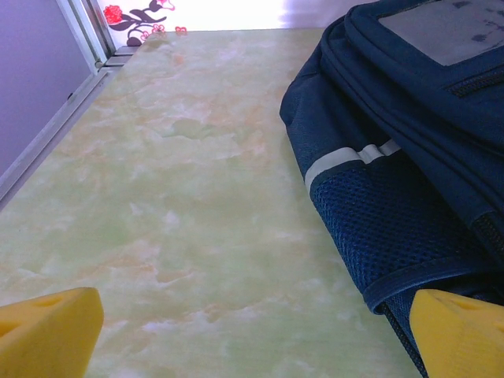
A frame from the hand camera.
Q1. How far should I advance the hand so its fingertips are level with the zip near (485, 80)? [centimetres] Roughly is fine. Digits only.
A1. 8

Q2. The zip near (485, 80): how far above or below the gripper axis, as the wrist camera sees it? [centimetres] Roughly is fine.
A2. 5 up

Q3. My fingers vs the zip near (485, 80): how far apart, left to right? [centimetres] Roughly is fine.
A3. 10 to the right

